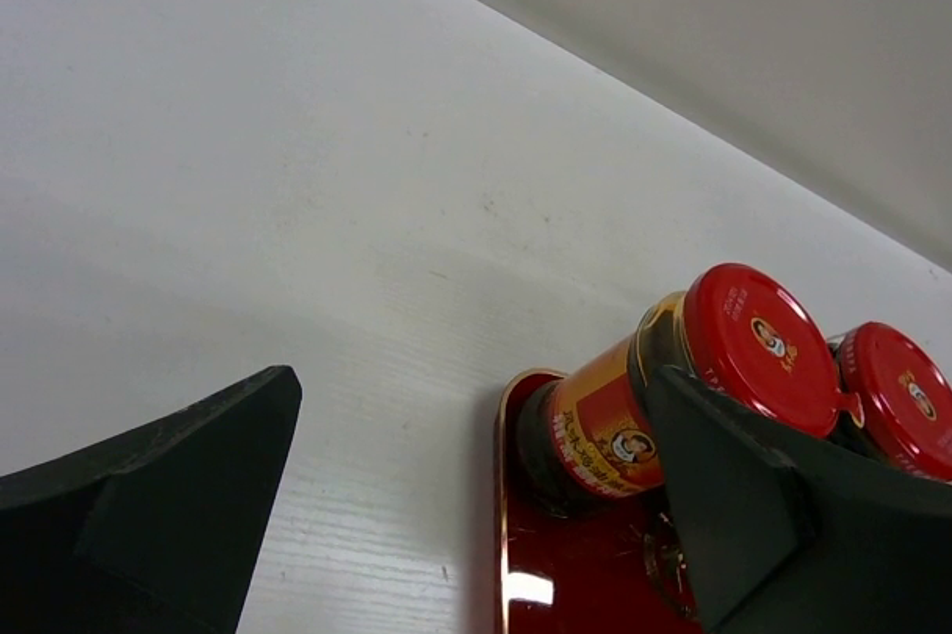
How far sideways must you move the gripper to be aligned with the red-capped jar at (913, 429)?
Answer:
Estimate: 0.161 m to the right.
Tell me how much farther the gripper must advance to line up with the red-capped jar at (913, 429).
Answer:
0.026 m more.
